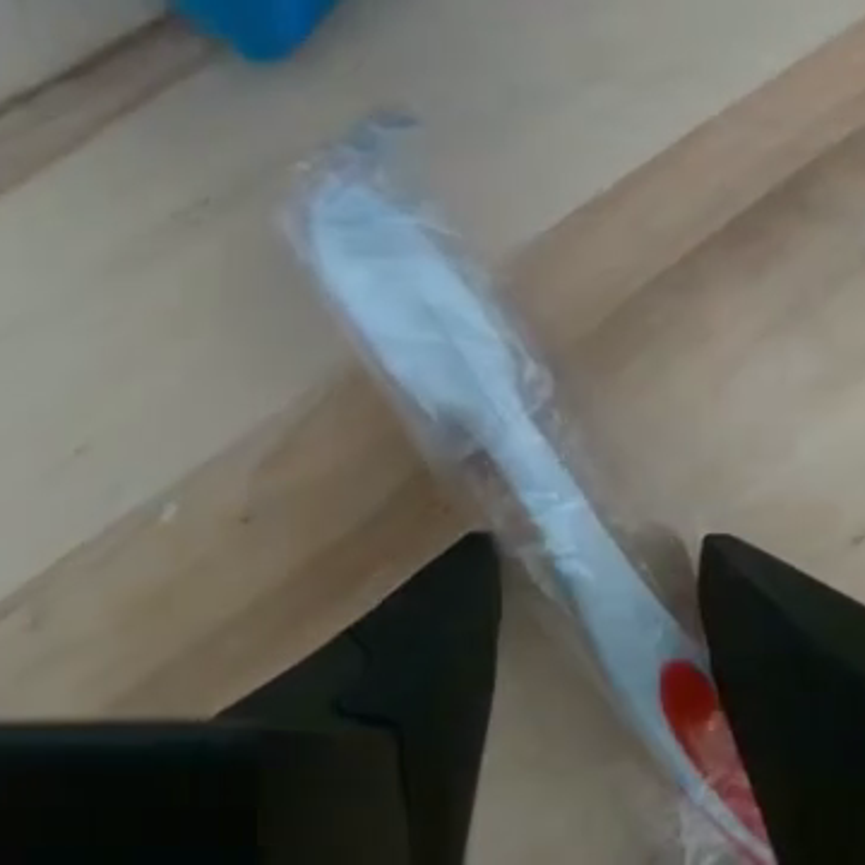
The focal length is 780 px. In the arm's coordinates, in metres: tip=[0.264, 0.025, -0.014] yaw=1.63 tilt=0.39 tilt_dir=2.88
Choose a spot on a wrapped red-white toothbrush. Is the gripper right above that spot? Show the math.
Wrapped red-white toothbrush: pixel (505, 457)
Where the gripper would land: (604, 576)
Offset right in the picture ~ -0.014 m
Offset up in the picture ~ 0.017 m
Picture right, in the arm's axes = (cos(yaw), sin(yaw)) = (cos(1.63), sin(1.63)) = (-0.059, 0.998)
Picture up, in the arm's axes = (-sin(yaw), cos(yaw)) = (-0.998, -0.059)
Move = offset right * picture right + offset up * picture up = -0.014 * (-0.059, 0.998) + 0.017 * (-0.998, -0.059) = (-0.016, -0.015) m
Goal = tip + move = (0.264, 0.025) + (-0.016, -0.015) = (0.248, 0.010) m
Distance to move = sqrt((-0.016)**2 + (-0.015)**2) = 0.022 m
Lined up (within 0.02 m)? 0.022 >= 0.02, so no
